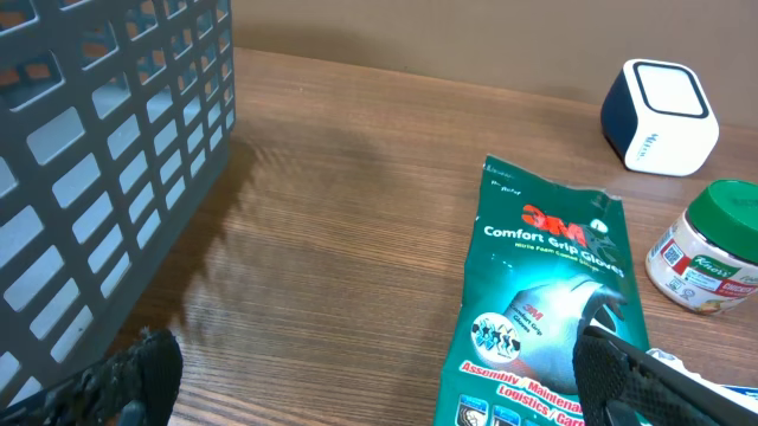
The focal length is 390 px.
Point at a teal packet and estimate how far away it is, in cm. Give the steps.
Position in the image: (548, 276)
Endpoints: (463, 290), (644, 327)
Apparent size = sqrt((644 - 463)^2 + (327 - 290)^2) = 185 px
Actual size: about 13.2 cm
Depth = focal length * actual size / apparent size = 390 * 13.2 / 185 = 27.8 cm
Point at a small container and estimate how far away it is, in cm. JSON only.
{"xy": [701, 262], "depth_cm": 27.3}
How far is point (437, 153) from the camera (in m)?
0.431
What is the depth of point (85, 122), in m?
0.164
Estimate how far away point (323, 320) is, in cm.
26.5
